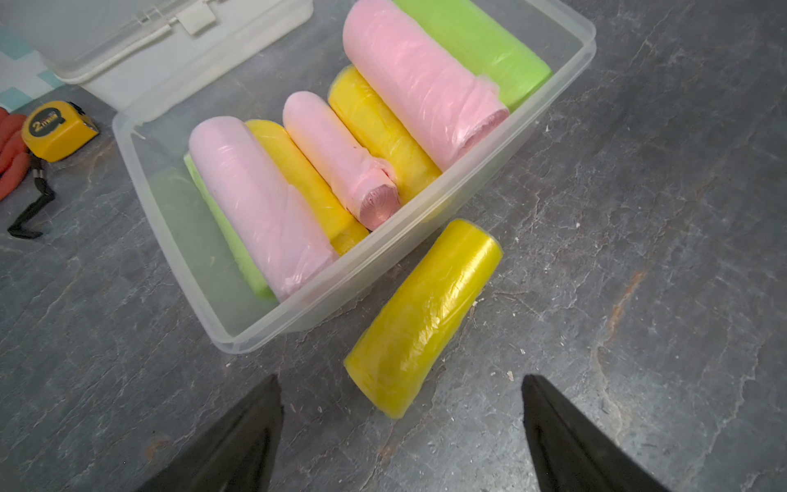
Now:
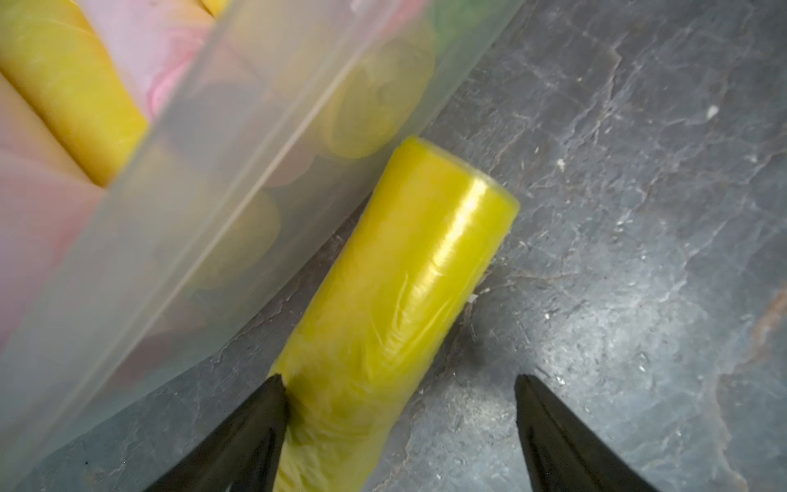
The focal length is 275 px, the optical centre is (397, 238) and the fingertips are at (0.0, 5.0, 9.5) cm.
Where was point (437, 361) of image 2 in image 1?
[454, 340]
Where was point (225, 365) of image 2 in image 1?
[307, 343]
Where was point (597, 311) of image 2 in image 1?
[538, 312]
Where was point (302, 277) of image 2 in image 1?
[374, 286]
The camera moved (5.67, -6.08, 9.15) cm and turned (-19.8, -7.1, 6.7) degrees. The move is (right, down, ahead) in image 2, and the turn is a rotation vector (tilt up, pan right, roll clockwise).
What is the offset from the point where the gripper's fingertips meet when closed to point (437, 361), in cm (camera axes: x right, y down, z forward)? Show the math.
Match in image 1: (454, 340)
Lens distortion: small
With the camera's turn undone = (454, 340) rotated by (19.8, 7.1, -6.7) degrees = (492, 233)
Disparity in y = 233 - 361 = -128 px
Pixels from centre = 233 - 238 = -5 px
Depth = (focal length × move down - pixels from centre × move ahead) / disparity = (275 × (-6.08) - (-5) × 9.15) / (-128) = (-1672 - (-45.75)) / (-128) = -1626.25 / (-128) = 12.7 cm
Right of the camera ≈ 1.9 cm
Down from the camera ≈ 5.3 cm
From the fingertips = (right, down, depth) - fingertips = (1.9, 5.3, 12.7) - (0.0, 5.0, 9.5) = (1.9, 0.3, 3.2) cm
Is that point where the fingertips would close? no
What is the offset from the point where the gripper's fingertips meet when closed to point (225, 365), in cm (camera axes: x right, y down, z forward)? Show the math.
Match in image 1: (307, 343)
Lens distortion: small
With the camera's turn undone = (307, 343) rotated by (19.8, 7.1, -6.7) degrees = (355, 249)
Disparity in x = 355 - 225 = 130 px
Pixels from centre = 355 - 397 = -42 px
Depth = (focal length × move right - pixels from centre × move ahead) / disparity = (275 × 5.67 - (-42) × 9.15) / 130 = (1559.25 - (-384.3)) / 130 = 1943.55 / 130 = 15.0 cm
Right of the camera ≈ -9.4 cm
Down from the camera ≈ 6.4 cm
From the fingertips = (right, down, depth) - fingertips = (-9.4, 6.4, 15.0) - (0.0, 5.0, 9.5) = (-9.4, 1.4, 5.5) cm
Is that point where the fingertips would close? no
